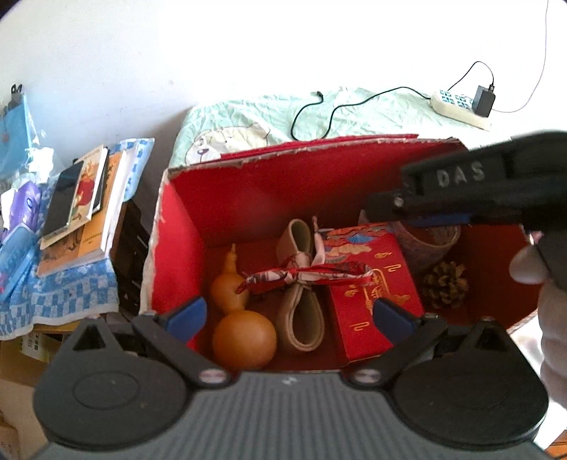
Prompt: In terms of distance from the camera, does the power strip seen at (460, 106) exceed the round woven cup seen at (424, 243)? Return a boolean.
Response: True

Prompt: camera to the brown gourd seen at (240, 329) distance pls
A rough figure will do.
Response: About 21 cm.

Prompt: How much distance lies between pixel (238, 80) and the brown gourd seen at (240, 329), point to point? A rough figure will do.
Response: About 54 cm.

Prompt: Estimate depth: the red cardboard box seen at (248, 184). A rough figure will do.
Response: About 24 cm.

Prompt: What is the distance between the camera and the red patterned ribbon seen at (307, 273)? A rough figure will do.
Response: About 23 cm.

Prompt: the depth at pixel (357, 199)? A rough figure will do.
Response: About 28 cm.

